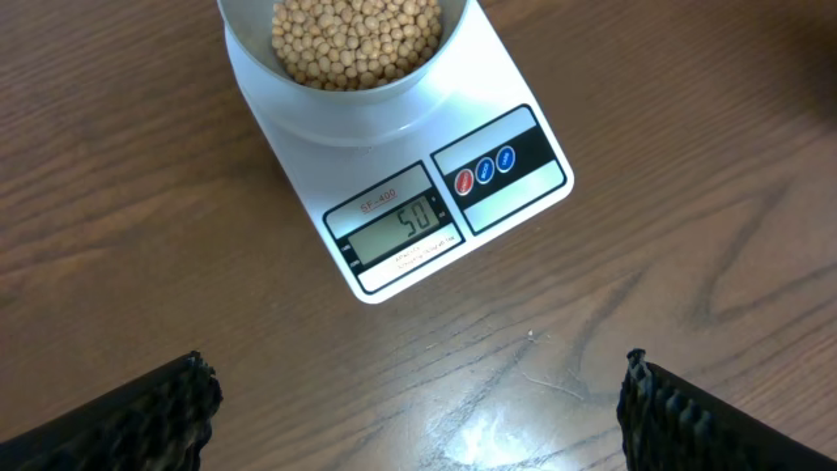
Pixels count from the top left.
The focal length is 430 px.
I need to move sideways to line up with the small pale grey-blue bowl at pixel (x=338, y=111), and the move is 4.3 centimeters left.
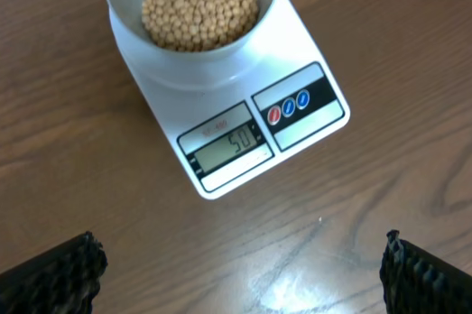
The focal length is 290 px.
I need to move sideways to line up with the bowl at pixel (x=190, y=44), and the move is 4.0 centimeters left.
